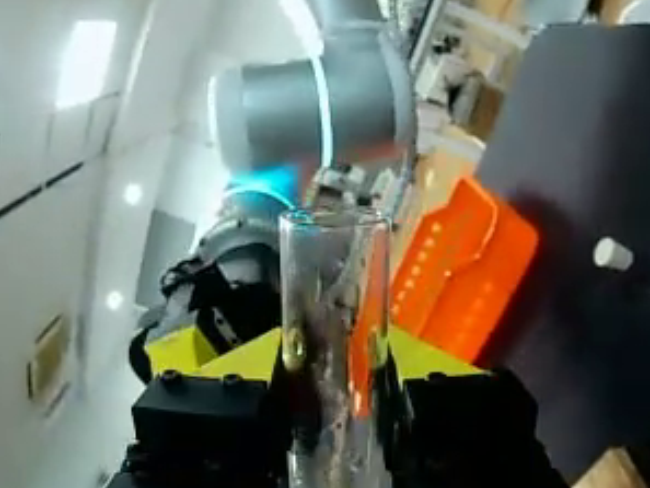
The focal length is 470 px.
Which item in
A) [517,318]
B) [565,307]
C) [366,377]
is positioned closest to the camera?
[366,377]

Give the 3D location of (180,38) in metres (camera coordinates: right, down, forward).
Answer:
(-1.462, -2.004, 4.143)

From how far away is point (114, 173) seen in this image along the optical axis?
3.882 meters

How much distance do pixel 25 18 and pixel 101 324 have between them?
12.470 feet

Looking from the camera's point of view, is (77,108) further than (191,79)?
No

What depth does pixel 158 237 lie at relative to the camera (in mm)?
5753

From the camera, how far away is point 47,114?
8.288 feet

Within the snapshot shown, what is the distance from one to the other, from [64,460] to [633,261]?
528.3 centimetres

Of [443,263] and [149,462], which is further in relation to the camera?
[443,263]

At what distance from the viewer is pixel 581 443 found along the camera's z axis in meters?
0.297

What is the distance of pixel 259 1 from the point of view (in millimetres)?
4619

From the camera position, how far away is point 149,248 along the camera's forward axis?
5815 millimetres

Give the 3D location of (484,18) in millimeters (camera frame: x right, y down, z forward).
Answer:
(634, -861, 1584)

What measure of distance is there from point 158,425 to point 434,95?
122.31 inches

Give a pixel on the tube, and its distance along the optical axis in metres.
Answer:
[331,445], 0.109 metres

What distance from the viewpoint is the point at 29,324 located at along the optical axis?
10.531ft

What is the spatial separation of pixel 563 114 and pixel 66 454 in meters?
5.310

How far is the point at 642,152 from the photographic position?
0.320 metres
